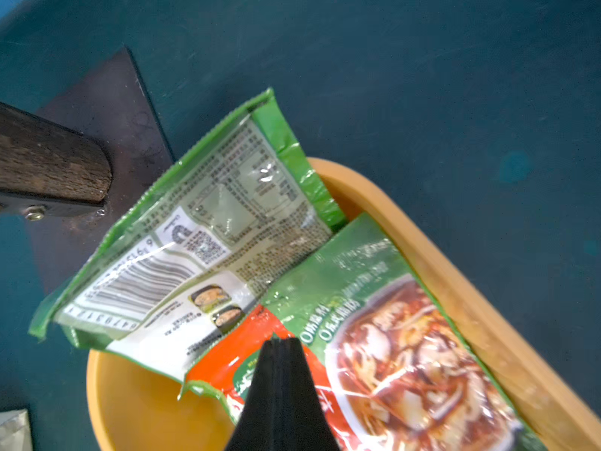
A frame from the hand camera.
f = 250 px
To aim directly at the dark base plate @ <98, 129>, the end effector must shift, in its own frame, up.
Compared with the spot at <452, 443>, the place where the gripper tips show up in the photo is higher.
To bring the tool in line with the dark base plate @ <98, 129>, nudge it left.
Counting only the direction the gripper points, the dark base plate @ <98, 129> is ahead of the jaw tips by 5.8in.
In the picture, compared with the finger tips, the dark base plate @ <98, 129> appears higher.
